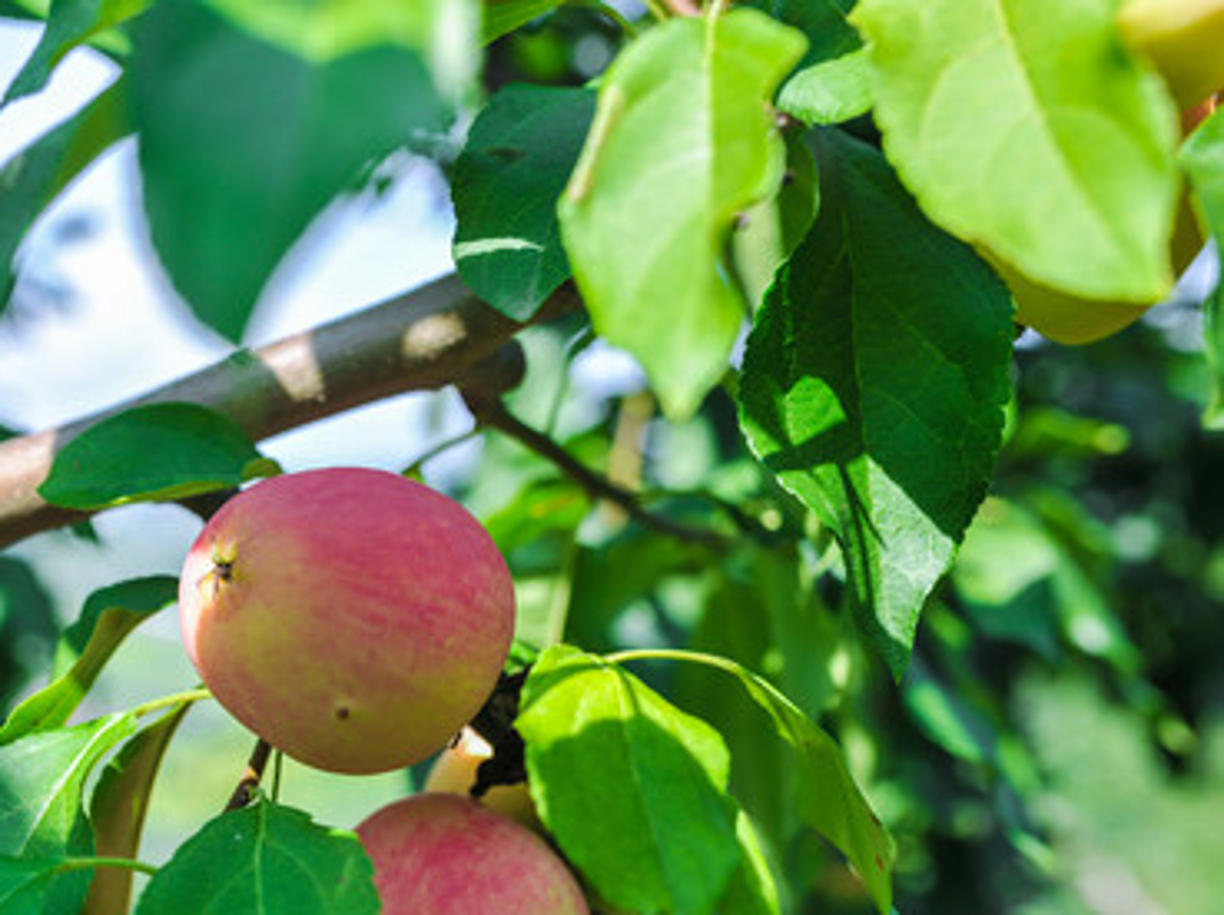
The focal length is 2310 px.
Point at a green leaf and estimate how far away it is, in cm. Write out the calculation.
Pixel: (880, 382)
Opposite edges: (860, 144), (900, 668)
Apparent span = √((900 - 860)² + (668 - 144)²) = 526 px
Physical span ≈ 7.8 cm
Distance from the camera = focal length × physical span / apparent span = 2310 × 7.8 / 526 = 34.3 cm
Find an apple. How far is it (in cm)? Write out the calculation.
Pixel: (346, 614)
Opposite edges: (180, 575), (505, 658)
Apparent span = √((505 - 180)² + (658 - 575)²) = 335 px
Physical span ≈ 4.9 cm
Distance from the camera = focal length × physical span / apparent span = 2310 × 4.9 / 335 = 33.8 cm
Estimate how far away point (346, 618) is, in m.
0.331
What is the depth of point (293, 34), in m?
0.248
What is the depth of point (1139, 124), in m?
0.274
